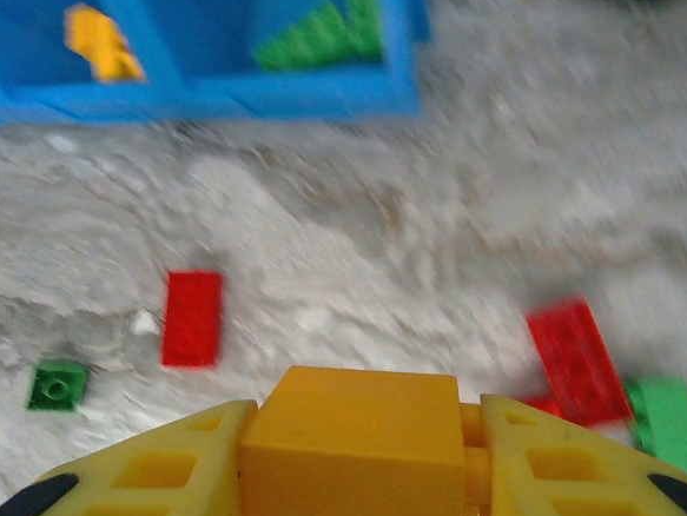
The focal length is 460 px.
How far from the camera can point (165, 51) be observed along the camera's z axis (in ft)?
0.879

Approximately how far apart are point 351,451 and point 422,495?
0.039ft

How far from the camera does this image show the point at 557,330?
23.6 centimetres

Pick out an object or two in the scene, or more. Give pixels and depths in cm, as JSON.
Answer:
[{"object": "orange-yellow lego", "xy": [354, 462], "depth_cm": 6.7}, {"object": "loose red lego", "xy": [575, 362], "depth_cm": 23.3}]

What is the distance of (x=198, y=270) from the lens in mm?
333

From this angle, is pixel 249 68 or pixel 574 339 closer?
pixel 574 339

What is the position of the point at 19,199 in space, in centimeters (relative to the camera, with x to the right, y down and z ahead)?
(-27.8, -5.0, 39.8)

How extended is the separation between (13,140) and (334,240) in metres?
0.318

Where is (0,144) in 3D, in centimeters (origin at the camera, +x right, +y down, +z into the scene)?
(-30.6, -10.2, 41.4)

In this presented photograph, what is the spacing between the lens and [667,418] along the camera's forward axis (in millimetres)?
208

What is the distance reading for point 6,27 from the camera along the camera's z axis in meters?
0.334

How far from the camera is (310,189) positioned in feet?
1.030

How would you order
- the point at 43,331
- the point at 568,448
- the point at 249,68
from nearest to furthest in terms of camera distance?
the point at 568,448, the point at 249,68, the point at 43,331

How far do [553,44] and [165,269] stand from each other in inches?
11.93

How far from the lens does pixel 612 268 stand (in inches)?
9.86

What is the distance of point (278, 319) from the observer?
30.9 centimetres

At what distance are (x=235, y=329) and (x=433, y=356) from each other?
135 millimetres

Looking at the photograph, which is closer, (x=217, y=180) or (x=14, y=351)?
(x=217, y=180)
